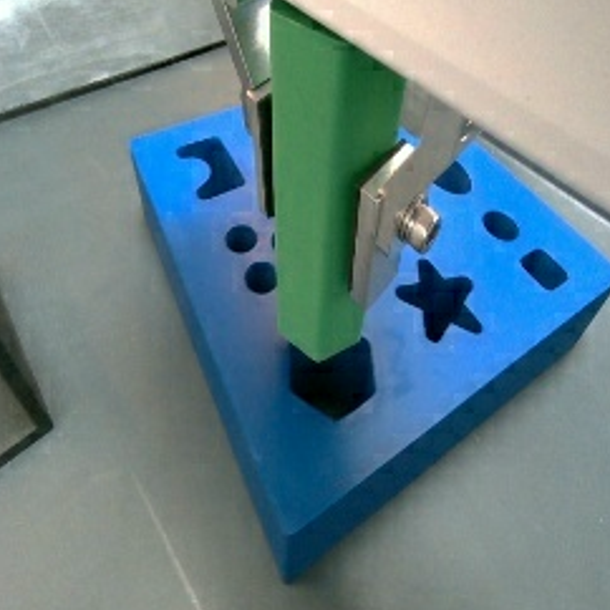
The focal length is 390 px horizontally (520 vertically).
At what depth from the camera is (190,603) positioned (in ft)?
0.566

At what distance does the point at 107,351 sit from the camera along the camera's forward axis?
0.785ft

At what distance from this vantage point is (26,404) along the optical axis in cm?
19.3

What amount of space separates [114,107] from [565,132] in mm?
418

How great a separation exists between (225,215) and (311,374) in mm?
86

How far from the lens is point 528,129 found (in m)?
0.065

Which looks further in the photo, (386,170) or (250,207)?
(250,207)

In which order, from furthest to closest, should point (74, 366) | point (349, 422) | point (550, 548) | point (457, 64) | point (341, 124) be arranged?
1. point (74, 366)
2. point (550, 548)
3. point (349, 422)
4. point (341, 124)
5. point (457, 64)

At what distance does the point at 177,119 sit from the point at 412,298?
0.277 meters

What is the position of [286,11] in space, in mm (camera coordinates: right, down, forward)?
(-5, -55, 99)

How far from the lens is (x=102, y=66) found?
40.1 centimetres

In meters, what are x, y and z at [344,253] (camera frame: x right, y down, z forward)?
(0.013, -0.013, 0.136)

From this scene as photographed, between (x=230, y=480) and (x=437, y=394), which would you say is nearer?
(x=437, y=394)

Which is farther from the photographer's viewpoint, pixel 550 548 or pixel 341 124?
pixel 550 548

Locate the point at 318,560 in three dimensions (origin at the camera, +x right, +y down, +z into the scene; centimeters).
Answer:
(0.7, 9.1, 18.5)

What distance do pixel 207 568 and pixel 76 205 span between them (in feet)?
0.782

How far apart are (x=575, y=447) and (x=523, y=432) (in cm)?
3.0

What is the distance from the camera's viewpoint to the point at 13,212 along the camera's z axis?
29.8 cm

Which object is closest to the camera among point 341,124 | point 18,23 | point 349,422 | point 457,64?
point 457,64

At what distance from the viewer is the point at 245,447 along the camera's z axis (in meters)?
0.169

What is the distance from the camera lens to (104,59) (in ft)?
1.322

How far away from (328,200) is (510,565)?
6.56 inches

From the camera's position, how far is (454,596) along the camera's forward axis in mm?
181
